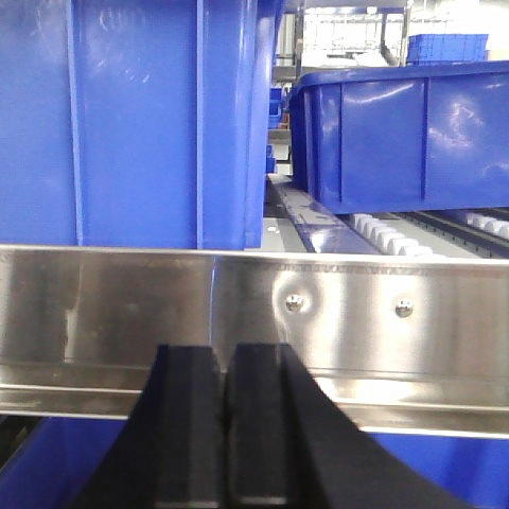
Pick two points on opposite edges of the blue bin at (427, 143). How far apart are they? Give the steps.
Actual size ≈ 17.4 cm
Edges: (423, 66), (431, 208)
Apparent size = √((431 - 423)² + (208 - 66)²) = 142 px
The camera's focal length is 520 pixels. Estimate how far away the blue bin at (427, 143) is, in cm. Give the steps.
Distance = focal length × actual size / apparent size = 520 × 17.4 / 142 = 63.7 cm
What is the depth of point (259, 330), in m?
0.286
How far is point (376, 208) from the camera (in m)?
0.674
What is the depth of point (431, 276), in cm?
27.6
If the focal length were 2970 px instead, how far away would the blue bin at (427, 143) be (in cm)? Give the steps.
Distance = focal length × actual size / apparent size = 2970 × 17.4 / 142 = 363.9 cm
